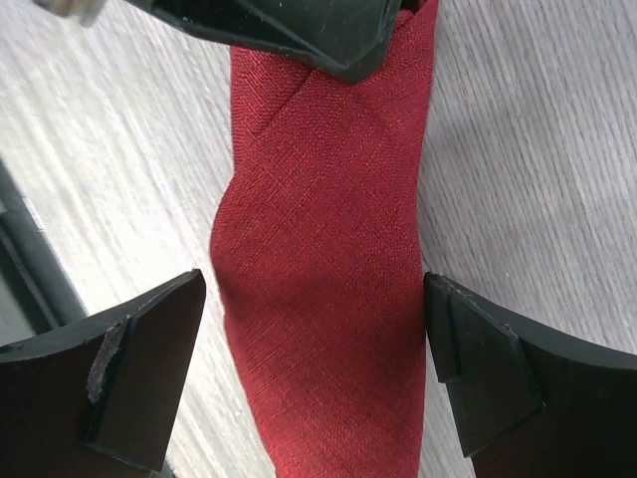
Less than 3 centimeters from the camera: is that where the surface at (x=579, y=441) is? (yes/no) -> No.
Less than 40 centimeters from the camera: is that where the surface at (x=97, y=134) is? (yes/no) -> Yes.
Less than 20 centimeters from the camera: is that where the surface at (x=376, y=383) is? (yes/no) -> Yes.
